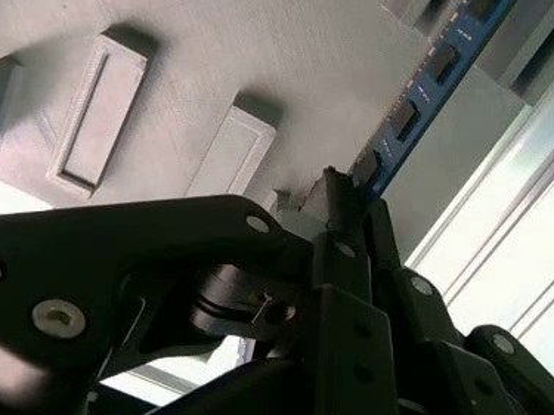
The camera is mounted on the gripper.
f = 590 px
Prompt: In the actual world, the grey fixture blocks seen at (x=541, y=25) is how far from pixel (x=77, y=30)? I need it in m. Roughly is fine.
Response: My estimate is 0.15 m.

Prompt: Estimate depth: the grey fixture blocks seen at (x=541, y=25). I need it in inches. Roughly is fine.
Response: Depth: 7 in.

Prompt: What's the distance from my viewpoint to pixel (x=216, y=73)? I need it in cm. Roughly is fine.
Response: It's 21 cm away.

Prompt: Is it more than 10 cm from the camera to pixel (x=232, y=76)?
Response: Yes

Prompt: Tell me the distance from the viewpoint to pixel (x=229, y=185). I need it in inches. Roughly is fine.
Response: Depth: 8 in.

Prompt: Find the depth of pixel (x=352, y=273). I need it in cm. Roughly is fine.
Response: About 12 cm.

